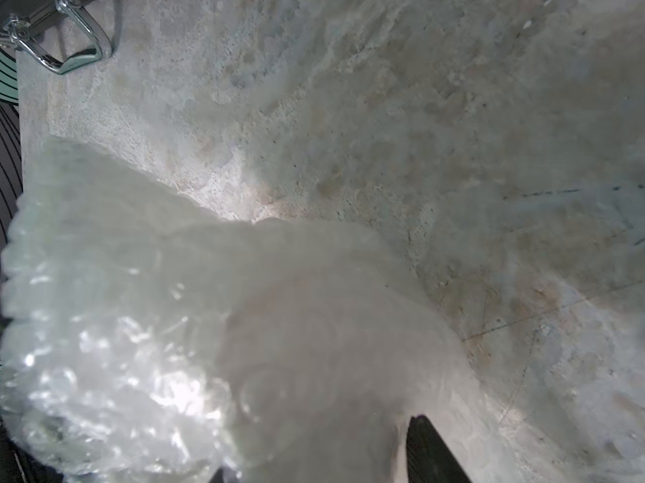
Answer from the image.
Which sits in front relative to the camera, the surface at column 265, row 99 or the surface at column 347, row 115? the surface at column 347, row 115
Is the surface at column 558, row 89 farther from the camera than the surface at column 311, row 88, or is it the other way around? the surface at column 311, row 88
Depth estimate for the surface at column 495, row 459, please. Give it in centimetres. Write numbers in words. fourteen centimetres
Could you check if the surface at column 446, row 195 is closer to the camera than 20 centimetres? Reply YES or NO. YES
Please report the distance between the lens and the surface at column 556, row 333. Give it in centimetres. Write numbers in words. twelve centimetres
